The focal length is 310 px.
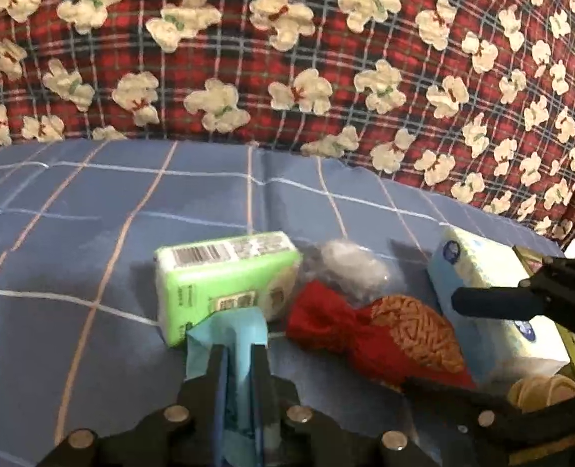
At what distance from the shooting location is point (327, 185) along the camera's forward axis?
0.344 m

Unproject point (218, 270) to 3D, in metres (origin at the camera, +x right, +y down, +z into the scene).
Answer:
(-0.029, 0.016, 0.128)

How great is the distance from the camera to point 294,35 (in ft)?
0.945

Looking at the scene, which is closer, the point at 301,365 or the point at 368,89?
the point at 301,365

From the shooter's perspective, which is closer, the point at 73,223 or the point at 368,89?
the point at 73,223

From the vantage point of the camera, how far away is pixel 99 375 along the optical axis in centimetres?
11.2

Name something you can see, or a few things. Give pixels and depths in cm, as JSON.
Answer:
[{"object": "green tissue pack", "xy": [222, 275], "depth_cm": 12.9}, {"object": "pouch", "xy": [377, 335], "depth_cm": 14.5}, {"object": "light blue soft packet", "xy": [234, 335], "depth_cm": 11.2}]

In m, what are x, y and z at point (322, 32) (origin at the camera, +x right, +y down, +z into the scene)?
(0.048, -0.226, 0.289)

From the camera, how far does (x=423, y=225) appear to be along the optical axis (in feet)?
1.123

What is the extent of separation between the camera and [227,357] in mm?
105

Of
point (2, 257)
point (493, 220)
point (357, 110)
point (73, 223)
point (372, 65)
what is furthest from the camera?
point (493, 220)

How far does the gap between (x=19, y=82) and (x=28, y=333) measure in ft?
1.169

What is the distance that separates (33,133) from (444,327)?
50.5cm

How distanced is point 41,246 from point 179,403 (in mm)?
171

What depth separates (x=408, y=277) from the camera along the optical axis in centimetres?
24.8

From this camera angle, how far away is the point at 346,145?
1.307ft

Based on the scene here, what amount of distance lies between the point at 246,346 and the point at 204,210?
15.5 cm

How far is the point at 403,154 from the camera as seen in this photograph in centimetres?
42.2
